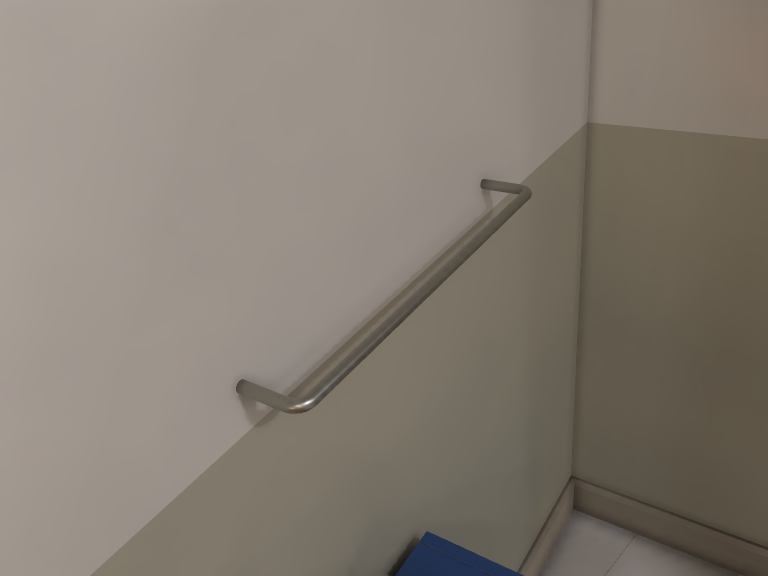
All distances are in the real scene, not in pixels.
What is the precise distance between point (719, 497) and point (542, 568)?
426mm

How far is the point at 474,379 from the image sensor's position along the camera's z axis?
3.572ft

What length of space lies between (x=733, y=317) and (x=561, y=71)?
56.9 cm

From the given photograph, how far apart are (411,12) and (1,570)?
616 mm

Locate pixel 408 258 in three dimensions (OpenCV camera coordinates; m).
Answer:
(0.029, -0.035, 0.838)

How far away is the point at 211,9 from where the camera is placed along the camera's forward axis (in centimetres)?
51.8

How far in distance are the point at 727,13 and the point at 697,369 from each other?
0.672 m

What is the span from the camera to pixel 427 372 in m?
0.947

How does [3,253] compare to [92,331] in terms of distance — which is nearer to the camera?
[3,253]

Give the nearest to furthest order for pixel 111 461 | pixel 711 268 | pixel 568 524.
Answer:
pixel 111 461 < pixel 711 268 < pixel 568 524

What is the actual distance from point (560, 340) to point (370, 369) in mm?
705

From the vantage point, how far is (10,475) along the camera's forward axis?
46.4 centimetres

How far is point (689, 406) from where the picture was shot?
1.442m

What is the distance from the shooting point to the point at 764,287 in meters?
1.233

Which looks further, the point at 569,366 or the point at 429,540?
the point at 569,366

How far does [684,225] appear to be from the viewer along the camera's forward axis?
4.132 ft

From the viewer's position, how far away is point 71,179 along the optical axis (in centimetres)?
45.4

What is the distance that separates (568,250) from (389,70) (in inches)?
28.40

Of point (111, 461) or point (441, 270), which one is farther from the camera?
point (441, 270)

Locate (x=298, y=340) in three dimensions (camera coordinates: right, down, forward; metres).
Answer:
(-0.085, 0.052, 0.693)

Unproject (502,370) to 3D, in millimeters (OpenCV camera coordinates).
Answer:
(200, 139, 1182)

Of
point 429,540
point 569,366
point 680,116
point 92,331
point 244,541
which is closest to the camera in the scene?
point 92,331

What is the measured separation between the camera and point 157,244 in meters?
0.523
